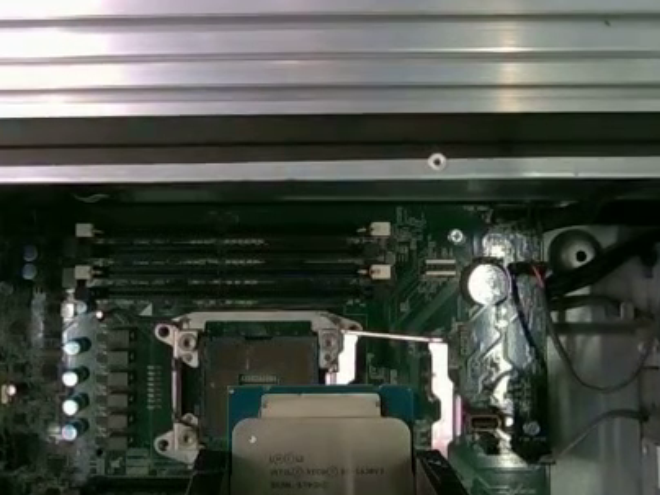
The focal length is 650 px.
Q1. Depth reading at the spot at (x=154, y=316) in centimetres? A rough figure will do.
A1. 32

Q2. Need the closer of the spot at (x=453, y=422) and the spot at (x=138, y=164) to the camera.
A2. spot at (x=138, y=164)

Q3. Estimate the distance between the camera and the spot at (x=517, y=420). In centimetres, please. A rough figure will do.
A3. 33

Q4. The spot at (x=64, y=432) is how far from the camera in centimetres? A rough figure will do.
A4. 31

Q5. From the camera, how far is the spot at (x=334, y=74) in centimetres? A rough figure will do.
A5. 35

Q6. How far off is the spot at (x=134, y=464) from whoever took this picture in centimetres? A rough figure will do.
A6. 32

